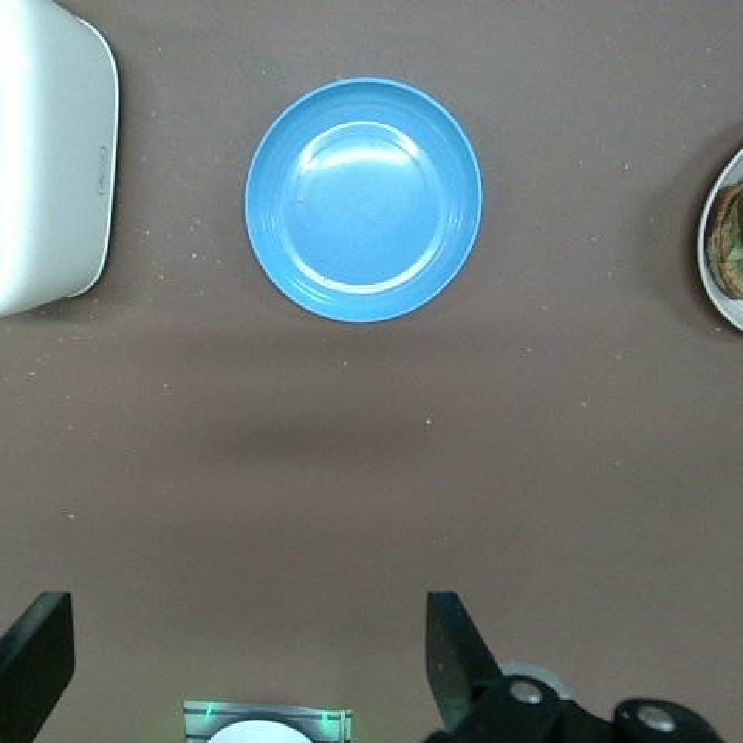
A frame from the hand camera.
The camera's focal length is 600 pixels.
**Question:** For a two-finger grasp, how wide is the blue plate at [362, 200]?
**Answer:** 7.8 inches

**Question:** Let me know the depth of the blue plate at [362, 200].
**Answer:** 20.5 inches

